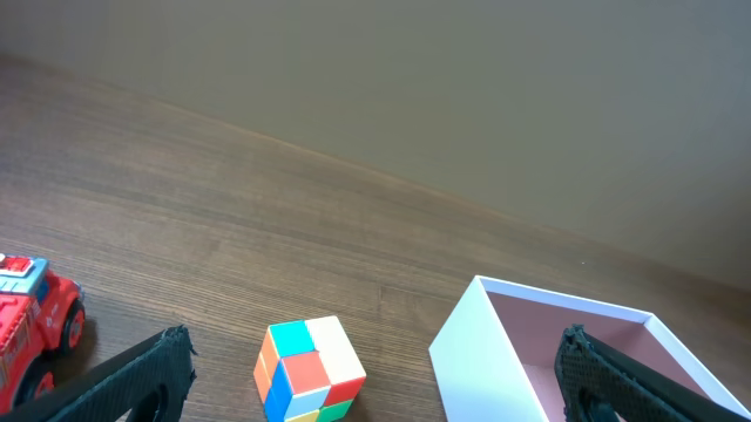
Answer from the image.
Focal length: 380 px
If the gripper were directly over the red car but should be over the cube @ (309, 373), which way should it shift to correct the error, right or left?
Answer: right
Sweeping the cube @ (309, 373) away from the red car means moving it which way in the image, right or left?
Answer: right
